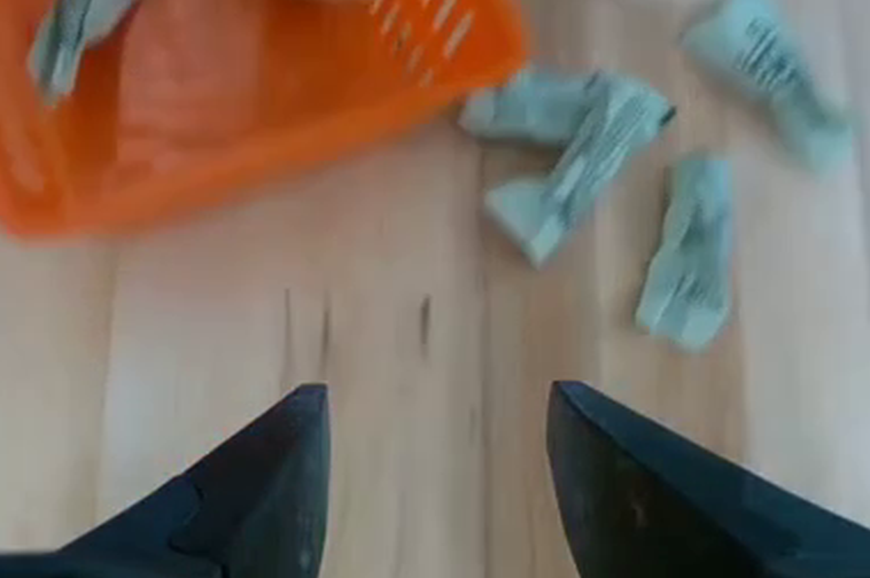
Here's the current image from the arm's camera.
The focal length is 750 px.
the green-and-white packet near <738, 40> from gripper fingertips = 17.8 cm
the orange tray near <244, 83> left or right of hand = left
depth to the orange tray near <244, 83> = 20.5 cm
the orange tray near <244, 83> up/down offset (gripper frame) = up: 3.8 cm
